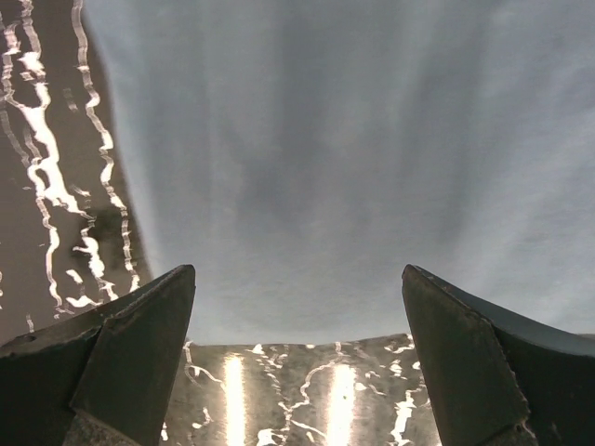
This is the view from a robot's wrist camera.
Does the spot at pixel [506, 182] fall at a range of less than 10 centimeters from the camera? no
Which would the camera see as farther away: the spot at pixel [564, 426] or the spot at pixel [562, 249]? the spot at pixel [562, 249]
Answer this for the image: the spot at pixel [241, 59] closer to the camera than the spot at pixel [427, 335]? no
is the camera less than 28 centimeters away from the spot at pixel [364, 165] yes
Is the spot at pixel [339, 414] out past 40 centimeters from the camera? no
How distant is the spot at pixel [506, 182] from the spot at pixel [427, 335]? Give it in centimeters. 9 centimeters
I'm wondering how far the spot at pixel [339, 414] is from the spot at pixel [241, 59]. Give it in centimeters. 25 centimeters
